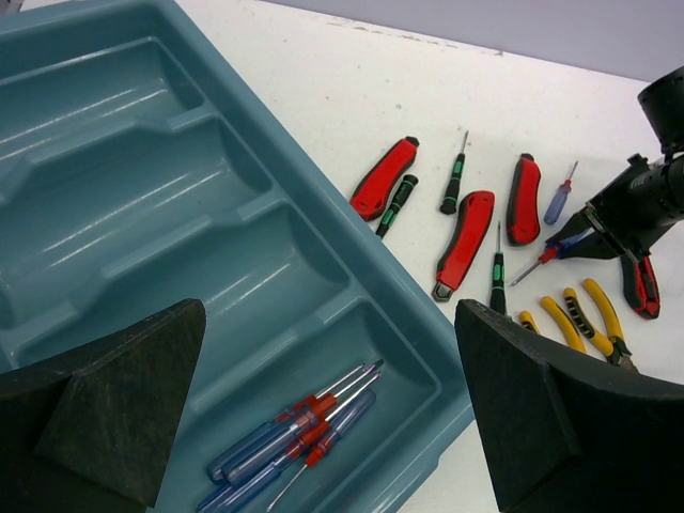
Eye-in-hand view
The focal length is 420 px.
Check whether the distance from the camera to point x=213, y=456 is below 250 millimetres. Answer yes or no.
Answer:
No.
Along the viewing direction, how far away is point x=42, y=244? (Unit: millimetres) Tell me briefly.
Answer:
Point x=42, y=244 appears at a camera distance of 364 millimetres.
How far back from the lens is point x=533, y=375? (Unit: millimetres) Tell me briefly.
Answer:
Point x=533, y=375 sits 89 millimetres from the camera.
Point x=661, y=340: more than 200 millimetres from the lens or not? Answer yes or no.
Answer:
Yes.
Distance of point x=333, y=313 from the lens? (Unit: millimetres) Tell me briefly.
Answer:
From where the picture was taken, point x=333, y=313 is about 362 millimetres away.
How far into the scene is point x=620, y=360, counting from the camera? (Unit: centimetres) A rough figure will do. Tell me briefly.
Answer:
Measured from the camera, point x=620, y=360 is 46 centimetres away.
